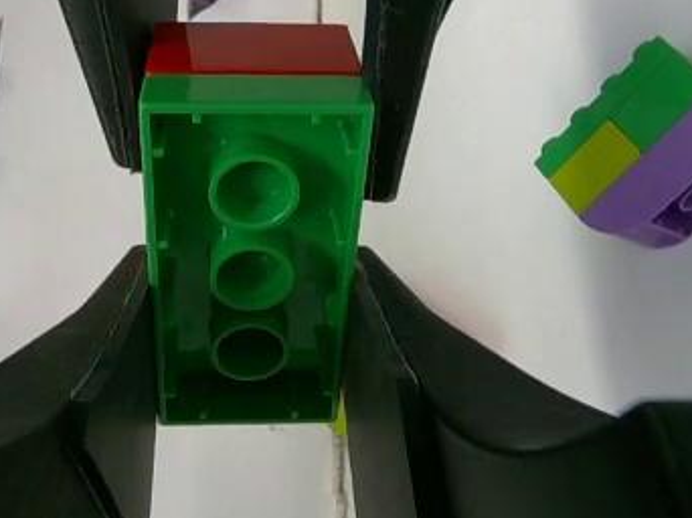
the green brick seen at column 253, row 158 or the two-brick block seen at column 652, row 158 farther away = the two-brick block
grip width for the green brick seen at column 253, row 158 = 3.1 cm
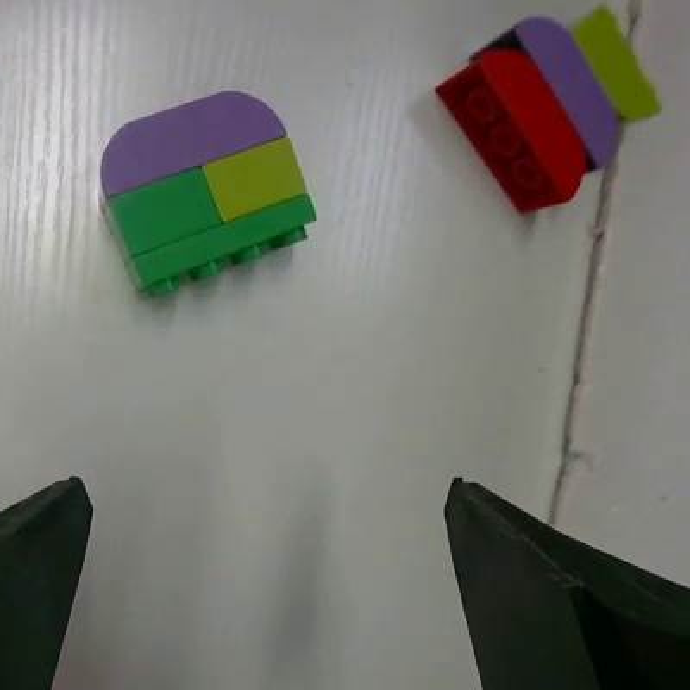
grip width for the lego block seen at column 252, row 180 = 1.8 cm
